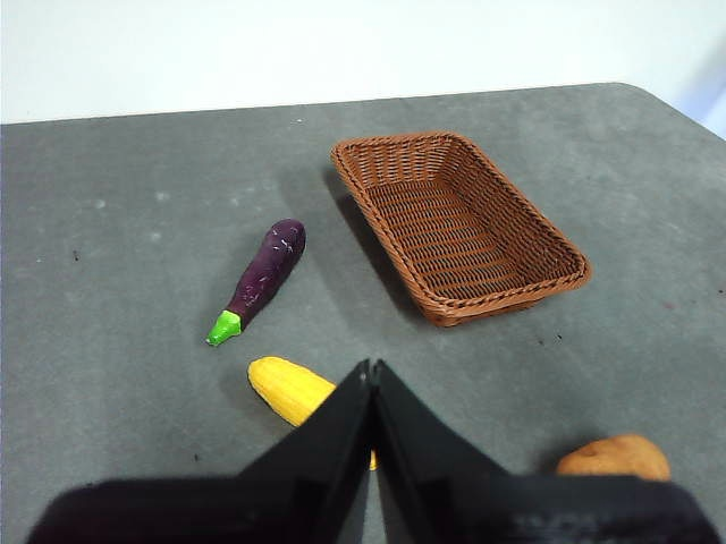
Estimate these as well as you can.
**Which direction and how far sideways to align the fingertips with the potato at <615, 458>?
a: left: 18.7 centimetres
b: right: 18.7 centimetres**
b

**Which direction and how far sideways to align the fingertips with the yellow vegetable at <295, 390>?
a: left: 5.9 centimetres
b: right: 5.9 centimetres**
a

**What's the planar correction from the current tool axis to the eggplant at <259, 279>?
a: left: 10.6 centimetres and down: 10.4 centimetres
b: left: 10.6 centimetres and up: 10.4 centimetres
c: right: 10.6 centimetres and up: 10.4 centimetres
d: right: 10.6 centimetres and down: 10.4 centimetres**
a

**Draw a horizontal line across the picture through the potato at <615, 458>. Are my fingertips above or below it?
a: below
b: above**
b

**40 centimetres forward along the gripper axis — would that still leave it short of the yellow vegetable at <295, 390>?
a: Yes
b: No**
b

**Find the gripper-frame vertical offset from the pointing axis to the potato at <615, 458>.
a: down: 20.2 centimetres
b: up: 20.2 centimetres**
a

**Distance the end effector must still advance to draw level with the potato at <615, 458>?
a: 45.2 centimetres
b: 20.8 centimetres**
b

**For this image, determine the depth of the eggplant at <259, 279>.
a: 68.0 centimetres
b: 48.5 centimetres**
b

